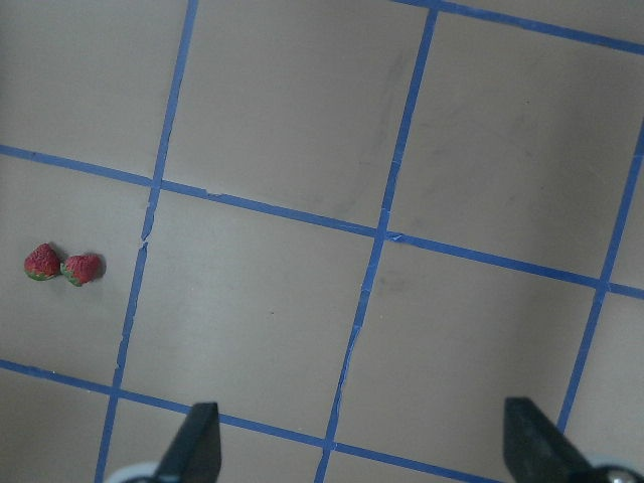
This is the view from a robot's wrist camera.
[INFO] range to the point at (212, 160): 49.5 centimeters
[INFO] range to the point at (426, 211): 48.9 centimeters
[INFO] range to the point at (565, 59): 47.2 centimeters
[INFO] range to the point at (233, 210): 49.8 centimeters
